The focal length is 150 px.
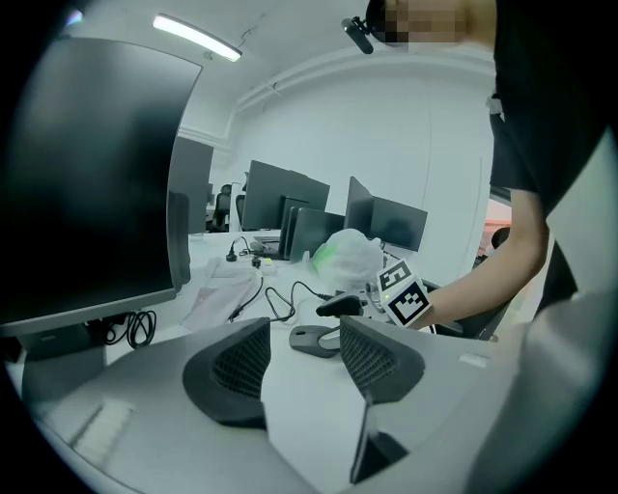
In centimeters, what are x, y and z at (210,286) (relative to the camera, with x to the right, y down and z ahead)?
(-28.1, 11.4, 36.6)

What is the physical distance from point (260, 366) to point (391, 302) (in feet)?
0.585

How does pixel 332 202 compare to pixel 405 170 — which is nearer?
pixel 405 170

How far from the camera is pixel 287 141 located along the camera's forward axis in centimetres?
189.2

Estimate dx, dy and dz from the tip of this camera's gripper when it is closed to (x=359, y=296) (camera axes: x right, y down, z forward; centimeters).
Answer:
(9.3, 4.6, 16.2)

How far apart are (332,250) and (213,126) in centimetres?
321.1

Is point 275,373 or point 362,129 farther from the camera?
point 362,129

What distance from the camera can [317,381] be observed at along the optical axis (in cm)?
18.9

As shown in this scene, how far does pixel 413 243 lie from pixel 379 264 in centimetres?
91.4

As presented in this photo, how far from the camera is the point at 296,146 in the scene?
1806 millimetres

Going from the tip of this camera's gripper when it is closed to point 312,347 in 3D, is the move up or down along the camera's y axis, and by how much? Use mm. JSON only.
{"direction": "down", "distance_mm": 138}

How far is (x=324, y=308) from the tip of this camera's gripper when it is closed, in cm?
19.9

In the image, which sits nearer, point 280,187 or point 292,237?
point 292,237

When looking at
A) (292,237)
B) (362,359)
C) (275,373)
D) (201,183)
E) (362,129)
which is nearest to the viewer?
(362,359)

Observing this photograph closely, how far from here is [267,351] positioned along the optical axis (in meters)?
0.108

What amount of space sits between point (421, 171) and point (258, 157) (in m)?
2.465

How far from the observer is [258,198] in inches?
25.93

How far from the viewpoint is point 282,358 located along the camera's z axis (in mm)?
223

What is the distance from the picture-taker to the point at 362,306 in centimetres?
26.0

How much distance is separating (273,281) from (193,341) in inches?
16.54

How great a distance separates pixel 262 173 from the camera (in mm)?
626

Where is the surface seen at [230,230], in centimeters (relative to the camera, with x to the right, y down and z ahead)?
(-117.5, -24.8, 202.2)

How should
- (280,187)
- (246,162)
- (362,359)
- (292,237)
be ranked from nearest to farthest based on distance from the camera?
(362,359), (292,237), (280,187), (246,162)

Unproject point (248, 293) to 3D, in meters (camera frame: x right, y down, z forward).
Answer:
(-0.166, 0.131, 0.375)

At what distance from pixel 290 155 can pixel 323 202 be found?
4.757ft

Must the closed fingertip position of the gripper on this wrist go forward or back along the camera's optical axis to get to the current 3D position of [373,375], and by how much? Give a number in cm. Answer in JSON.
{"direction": "back", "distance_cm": 4.5}

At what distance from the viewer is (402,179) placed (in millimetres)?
1170
